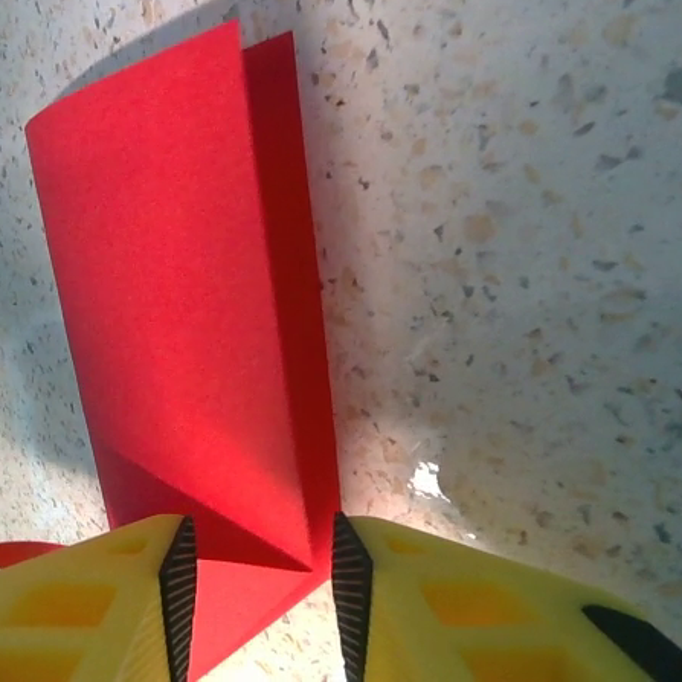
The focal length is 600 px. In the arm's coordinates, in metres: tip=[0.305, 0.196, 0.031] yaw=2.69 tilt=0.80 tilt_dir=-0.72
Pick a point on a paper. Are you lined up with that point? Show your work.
Paper: pixel (185, 301)
Going straight down, the gripper lands at: (358, 484)
Gap right in the image ~ -0.036 m
Gap up in the image ~ 0.030 m
Image right, in the arm's axes = (cos(yaw), sin(yaw)) = (cos(2.69), sin(2.69)) = (-0.900, 0.436)
Image up, in the arm's axes = (-sin(yaw), cos(yaw)) = (-0.436, -0.900)
Move = gap right * image right + gap up * image up = -0.036 * (-0.900, 0.436) + 0.030 * (-0.436, -0.900) = (0.019, -0.043) m
New position = tip + move = (0.305, 0.196) + (0.019, -0.043) = (0.324, 0.153) m
Length of the move = sqrt(0.019**2 + (-0.043)**2) = 0.047 m
Lined up (within 0.02 m)? 0.047 >= 0.02, so no
